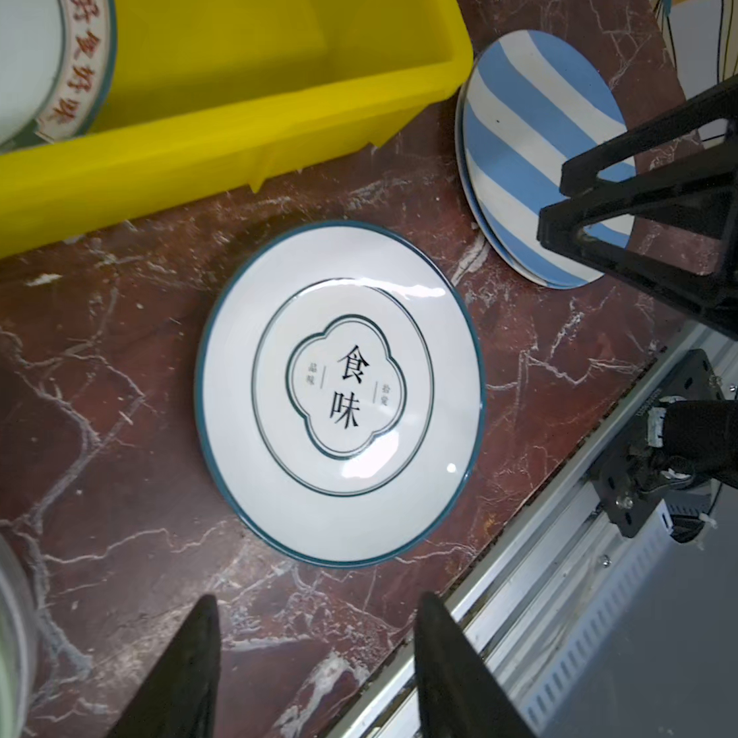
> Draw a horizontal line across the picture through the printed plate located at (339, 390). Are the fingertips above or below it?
below
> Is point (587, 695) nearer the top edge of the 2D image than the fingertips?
no
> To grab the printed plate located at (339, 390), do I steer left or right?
right
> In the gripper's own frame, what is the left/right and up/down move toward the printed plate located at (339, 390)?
right: 1.8 cm; down: 6.1 cm
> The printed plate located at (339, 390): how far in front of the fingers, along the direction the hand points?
19.4 cm
